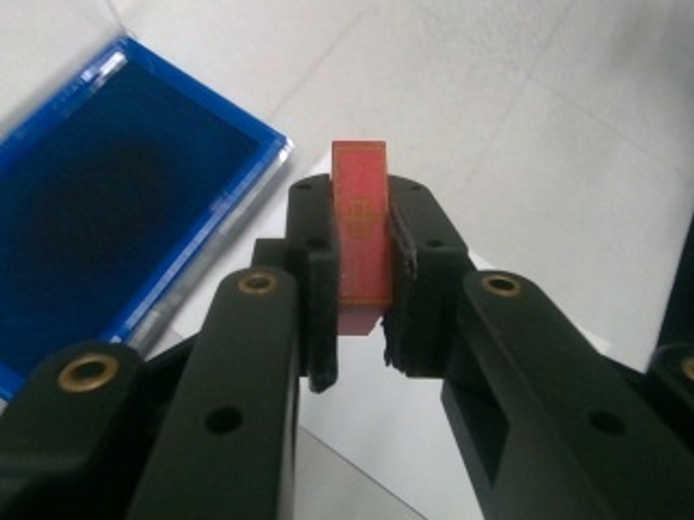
Which is closest to the camera between the spot at [397, 499] and the spot at [150, 466]? Use a full sentence. Of the spot at [397, 499] and the spot at [150, 466], the camera is closer to the spot at [150, 466].
Camera-to-spot at [14, 313] range? Measure in centimeters. No need to be exact. Use a full sentence. The scene depth at the spot at [14, 313] is 15cm.
Compute the depth of the blue tray at [66, 217] in camera coordinates. Measure in centimeters. No need to be exact. Use a full sentence. Measured from the camera, the blue tray at [66, 217] is 16cm away.
What's the length of the vector from the spot at [272, 200] to the spot at [437, 371]? Measure in centimeters. No need to be exact. Use a full sentence. The distance of the spot at [272, 200] from the spot at [437, 371] is about 12cm.
